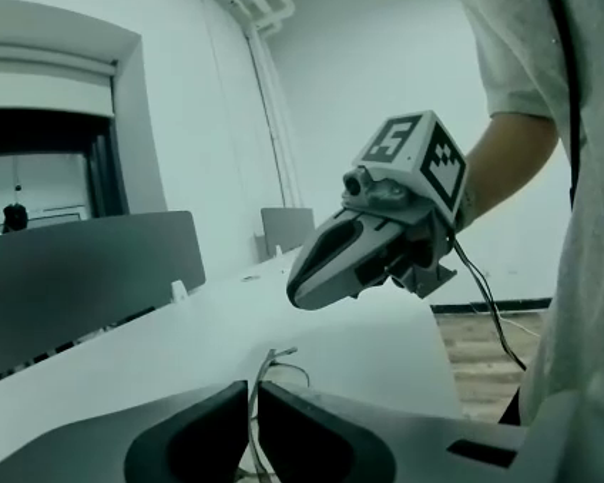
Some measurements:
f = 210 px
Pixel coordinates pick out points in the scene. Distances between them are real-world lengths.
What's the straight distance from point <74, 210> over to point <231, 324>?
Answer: 400.2 centimeters
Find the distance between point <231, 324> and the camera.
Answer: 35.3 centimeters
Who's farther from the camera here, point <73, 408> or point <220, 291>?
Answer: point <220, 291>
